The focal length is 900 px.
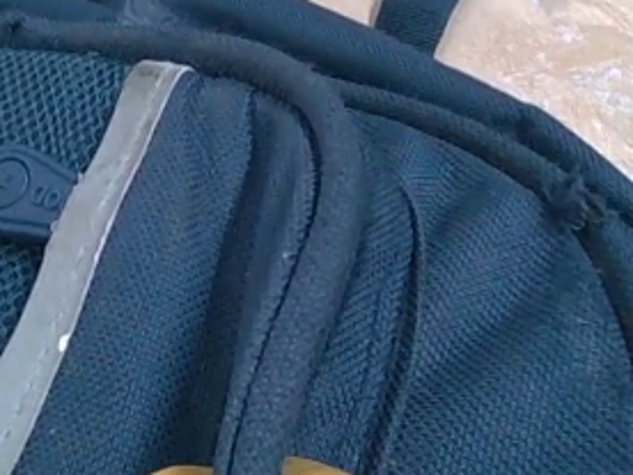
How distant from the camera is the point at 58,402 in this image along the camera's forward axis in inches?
4.52

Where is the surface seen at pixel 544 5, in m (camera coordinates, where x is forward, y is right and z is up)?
(0.305, 0.076, 0.078)

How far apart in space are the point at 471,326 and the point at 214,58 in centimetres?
5.9

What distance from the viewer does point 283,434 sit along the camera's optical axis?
0.082m

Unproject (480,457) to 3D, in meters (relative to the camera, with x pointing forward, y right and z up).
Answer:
(0.114, 0.020, -0.027)

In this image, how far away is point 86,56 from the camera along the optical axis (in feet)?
0.491

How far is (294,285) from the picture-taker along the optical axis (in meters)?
0.094

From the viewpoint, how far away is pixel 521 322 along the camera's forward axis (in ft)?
0.418

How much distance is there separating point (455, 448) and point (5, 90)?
9.0 centimetres

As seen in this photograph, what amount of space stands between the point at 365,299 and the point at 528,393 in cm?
2.4

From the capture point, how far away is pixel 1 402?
0.379ft

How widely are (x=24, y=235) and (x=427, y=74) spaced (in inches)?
3.69

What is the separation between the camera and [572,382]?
0.122 m

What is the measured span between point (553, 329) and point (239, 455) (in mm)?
62

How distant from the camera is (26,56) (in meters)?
0.149

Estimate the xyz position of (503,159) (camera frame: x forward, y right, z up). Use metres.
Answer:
(0.155, 0.031, 0.013)

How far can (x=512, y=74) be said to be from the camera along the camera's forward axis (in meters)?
0.289

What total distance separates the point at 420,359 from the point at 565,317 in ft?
0.077
